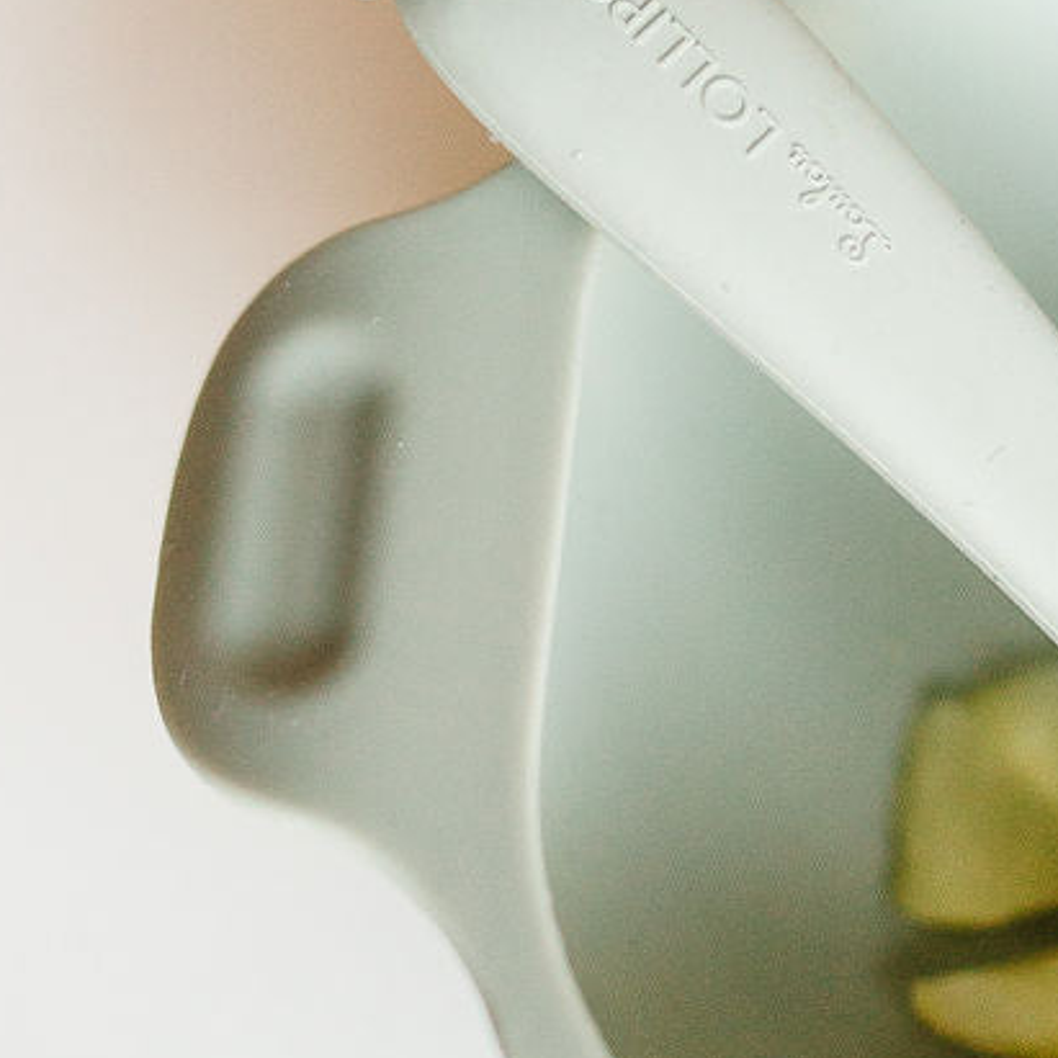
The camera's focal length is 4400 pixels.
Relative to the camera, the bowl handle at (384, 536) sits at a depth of 10.2 inches.
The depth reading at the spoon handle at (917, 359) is 10.5 inches.
